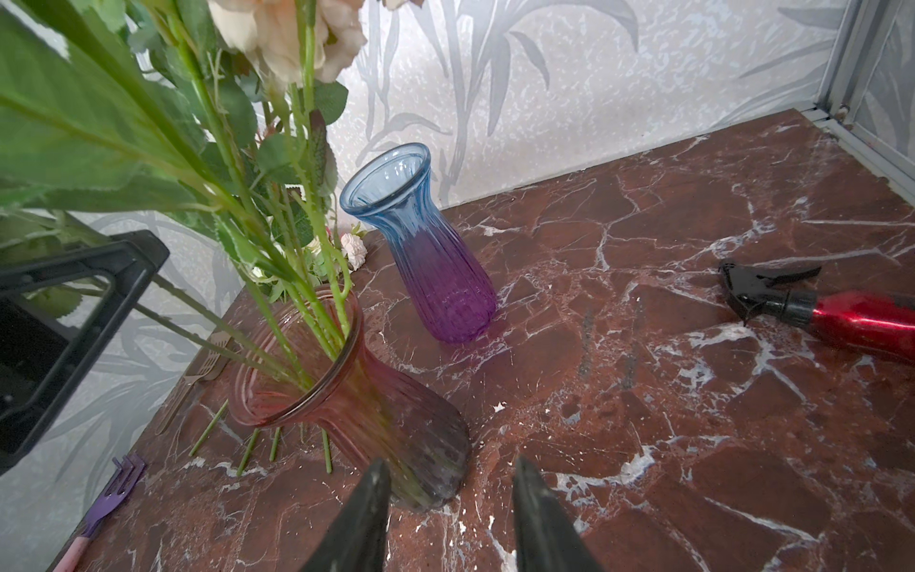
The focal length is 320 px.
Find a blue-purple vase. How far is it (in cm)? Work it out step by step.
Position in the image: (430, 258)
Opposite edges: (375, 158), (463, 342)
Apparent size = sqrt((463 - 375)^2 + (342 - 158)^2) = 204 px
Actual size: about 23.1 cm
Distance = focal length * actual size / apparent size = 320 * 23.1 / 204 = 36.2 cm
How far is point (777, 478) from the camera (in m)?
0.237
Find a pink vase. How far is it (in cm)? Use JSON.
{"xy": [396, 421], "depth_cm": 24.9}
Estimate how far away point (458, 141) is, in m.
0.608
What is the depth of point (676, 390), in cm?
29.8
